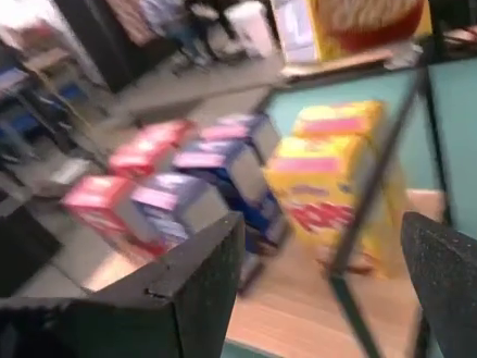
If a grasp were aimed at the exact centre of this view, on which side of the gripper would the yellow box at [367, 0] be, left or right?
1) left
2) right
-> 2) right
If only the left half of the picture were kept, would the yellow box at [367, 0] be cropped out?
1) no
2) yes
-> 2) yes
